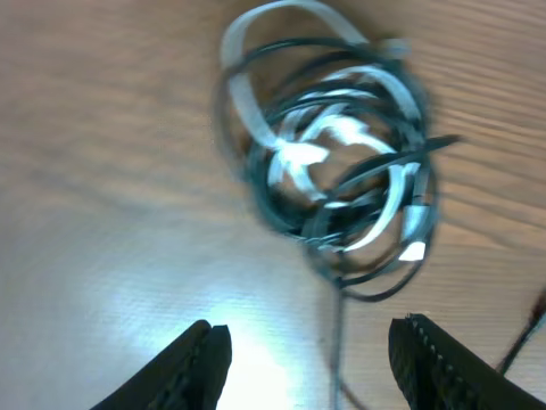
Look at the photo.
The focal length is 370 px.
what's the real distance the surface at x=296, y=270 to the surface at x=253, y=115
Around 4.0 inches
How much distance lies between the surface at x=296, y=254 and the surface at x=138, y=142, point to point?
Around 4.6 inches
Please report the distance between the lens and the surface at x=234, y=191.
Around 9.1 inches
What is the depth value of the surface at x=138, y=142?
Around 8.7 inches
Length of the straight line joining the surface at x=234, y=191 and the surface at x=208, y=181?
Around 0.7 inches
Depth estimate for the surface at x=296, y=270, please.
Around 9.6 inches
